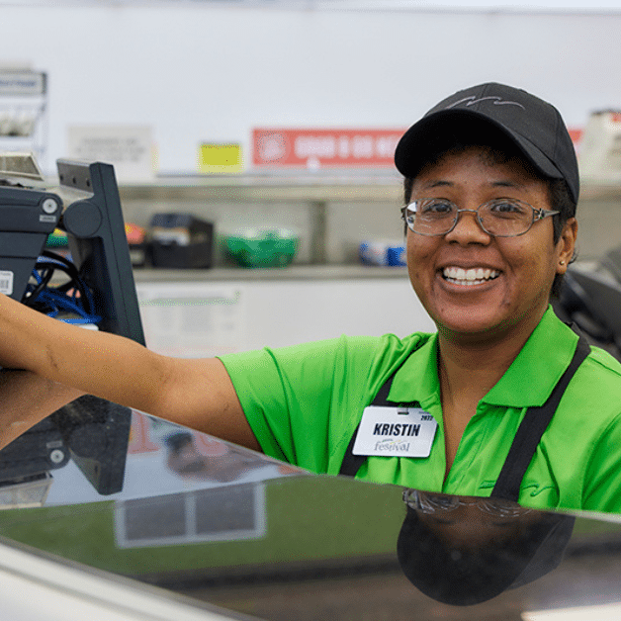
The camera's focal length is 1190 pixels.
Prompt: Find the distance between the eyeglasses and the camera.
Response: roughly 1.21 m

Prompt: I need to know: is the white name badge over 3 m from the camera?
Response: no

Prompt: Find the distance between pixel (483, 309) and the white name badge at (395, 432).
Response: roughly 0.16 m

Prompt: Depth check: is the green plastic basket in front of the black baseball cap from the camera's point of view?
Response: no

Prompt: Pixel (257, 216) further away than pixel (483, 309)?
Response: yes

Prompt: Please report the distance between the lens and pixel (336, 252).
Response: roughly 3.33 m

